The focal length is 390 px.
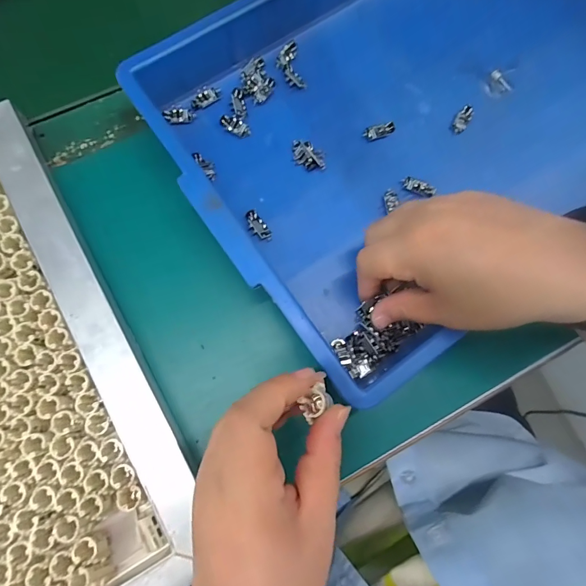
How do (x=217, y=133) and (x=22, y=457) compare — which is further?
(x=217, y=133)

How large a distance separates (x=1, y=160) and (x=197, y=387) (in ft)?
0.720

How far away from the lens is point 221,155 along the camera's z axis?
307mm

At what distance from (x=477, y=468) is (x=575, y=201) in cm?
21.2

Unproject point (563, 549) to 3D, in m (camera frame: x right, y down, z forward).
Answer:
(0.125, 0.119, 0.180)

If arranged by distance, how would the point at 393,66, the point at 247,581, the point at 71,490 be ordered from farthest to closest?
1. the point at 393,66
2. the point at 71,490
3. the point at 247,581

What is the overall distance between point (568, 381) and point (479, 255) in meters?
0.342

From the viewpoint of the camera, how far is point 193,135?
12.18 inches

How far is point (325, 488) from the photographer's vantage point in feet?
0.589

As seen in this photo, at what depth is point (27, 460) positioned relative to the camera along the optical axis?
0.238 m

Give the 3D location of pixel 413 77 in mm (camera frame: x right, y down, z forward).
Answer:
(104, -185, 334)

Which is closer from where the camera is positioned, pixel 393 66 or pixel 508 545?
pixel 508 545

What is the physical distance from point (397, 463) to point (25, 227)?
33.1 cm

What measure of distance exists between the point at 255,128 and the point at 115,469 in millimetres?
264

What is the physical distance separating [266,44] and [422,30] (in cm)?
14.5

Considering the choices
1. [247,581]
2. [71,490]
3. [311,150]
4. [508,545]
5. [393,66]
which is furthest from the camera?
[393,66]

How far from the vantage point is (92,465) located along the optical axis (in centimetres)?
23.8

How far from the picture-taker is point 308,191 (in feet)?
0.992

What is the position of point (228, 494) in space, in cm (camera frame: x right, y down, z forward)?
(-2.6, 8.1, 15.5)

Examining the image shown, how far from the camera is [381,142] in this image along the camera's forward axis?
0.311 metres

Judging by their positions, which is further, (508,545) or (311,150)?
(311,150)

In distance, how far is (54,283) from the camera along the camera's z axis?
0.869ft

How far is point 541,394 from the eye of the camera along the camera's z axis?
0.463 m
